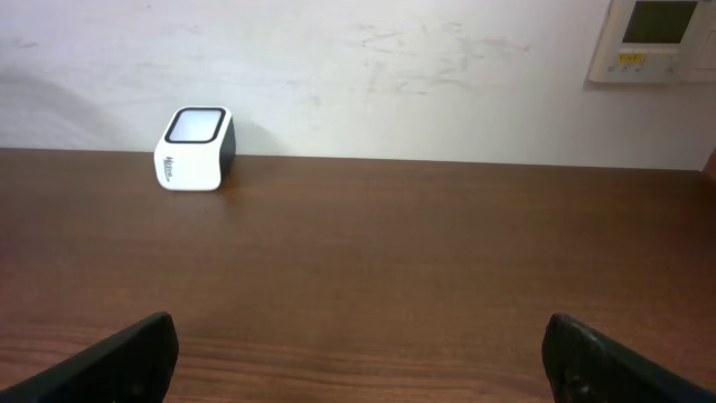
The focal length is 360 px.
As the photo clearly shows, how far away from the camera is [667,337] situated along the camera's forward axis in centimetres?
30.8

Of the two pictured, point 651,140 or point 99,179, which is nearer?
point 99,179

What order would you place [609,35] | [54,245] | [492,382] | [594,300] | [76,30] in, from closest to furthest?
1. [492,382]
2. [594,300]
3. [54,245]
4. [609,35]
5. [76,30]

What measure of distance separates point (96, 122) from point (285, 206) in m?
0.407

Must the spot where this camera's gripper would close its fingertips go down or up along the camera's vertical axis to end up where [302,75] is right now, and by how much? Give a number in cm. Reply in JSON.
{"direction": "up", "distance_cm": 23.1}

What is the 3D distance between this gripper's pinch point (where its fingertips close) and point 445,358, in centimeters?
22.4

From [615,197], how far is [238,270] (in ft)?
1.742

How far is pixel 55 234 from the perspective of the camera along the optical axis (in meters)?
0.424

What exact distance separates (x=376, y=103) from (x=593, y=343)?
54.5 cm

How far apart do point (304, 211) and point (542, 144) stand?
0.417 meters

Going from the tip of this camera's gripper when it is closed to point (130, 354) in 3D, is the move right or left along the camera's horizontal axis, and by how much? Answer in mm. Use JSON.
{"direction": "left", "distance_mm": 48}

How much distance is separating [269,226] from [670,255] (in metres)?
0.467

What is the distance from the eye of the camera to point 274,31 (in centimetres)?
54.1

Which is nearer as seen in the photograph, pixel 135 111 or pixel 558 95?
pixel 558 95

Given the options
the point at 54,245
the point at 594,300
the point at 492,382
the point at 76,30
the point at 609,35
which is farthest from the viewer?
the point at 76,30

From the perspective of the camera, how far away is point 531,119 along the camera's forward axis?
1.927 feet

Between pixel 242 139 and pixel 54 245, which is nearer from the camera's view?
pixel 54 245

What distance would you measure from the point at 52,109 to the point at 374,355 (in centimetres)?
68.9

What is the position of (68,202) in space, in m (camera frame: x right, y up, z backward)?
(-0.389, -0.003, -0.489)

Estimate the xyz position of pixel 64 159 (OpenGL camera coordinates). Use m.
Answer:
(-0.496, 0.069, -0.613)

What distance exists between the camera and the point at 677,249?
1.378ft

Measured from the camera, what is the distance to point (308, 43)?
0.547 metres

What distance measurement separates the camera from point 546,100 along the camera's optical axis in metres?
0.570

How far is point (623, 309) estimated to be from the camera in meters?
0.335

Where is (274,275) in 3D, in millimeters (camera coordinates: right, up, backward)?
(-81, -77, -367)

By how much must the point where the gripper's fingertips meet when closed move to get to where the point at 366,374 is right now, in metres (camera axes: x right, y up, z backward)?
(0.009, -0.097, -0.178)

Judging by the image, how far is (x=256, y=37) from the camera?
54.7 cm
